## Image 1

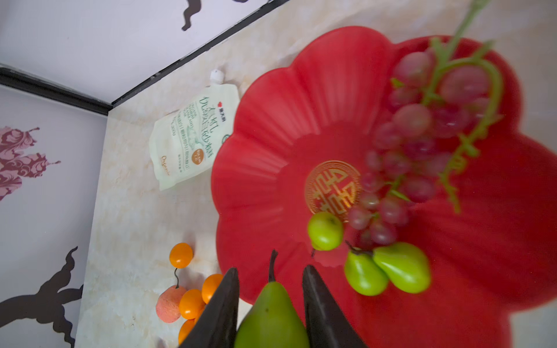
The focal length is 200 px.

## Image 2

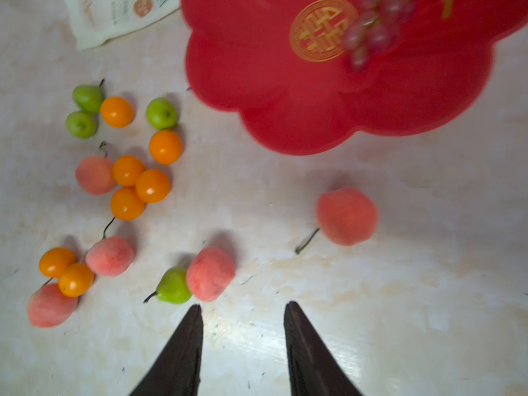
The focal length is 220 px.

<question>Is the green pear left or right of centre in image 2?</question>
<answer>left</answer>
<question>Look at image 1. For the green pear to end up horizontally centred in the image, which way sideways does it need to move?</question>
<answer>left</answer>
